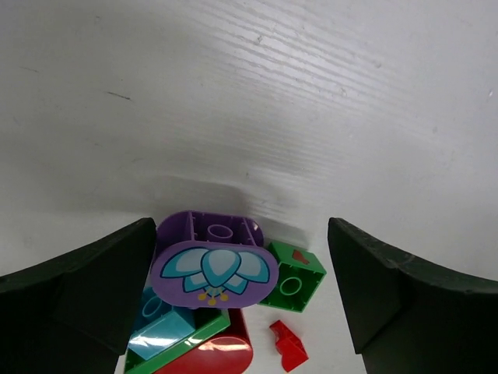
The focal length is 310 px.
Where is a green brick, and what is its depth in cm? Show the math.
Location: (301, 270)
Edges: (287, 309), (299, 247)
Size in pixels = sqrt((299 - 287)^2 + (309 - 247)^2) = 63 px
True size ≈ 3.7 cm
Distance = focal length * true size / size in pixels = 310 * 3.7 / 63 = 18.2 cm
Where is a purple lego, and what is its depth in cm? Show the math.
Location: (212, 262)
Edges: (155, 255), (278, 269)
Size in pixels = sqrt((278 - 155)^2 + (269 - 255)^2) = 124 px
True size ≈ 6.0 cm
Distance = focal length * true size / size in pixels = 310 * 6.0 / 124 = 15.0 cm
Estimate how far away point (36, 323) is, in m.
0.068
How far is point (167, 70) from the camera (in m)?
0.135
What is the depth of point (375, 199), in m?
0.188
